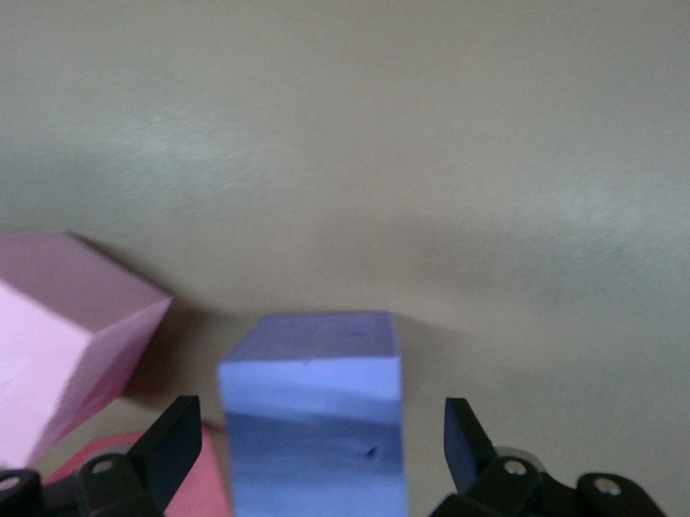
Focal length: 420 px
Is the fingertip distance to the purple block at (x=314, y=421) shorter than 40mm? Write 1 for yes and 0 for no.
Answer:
1
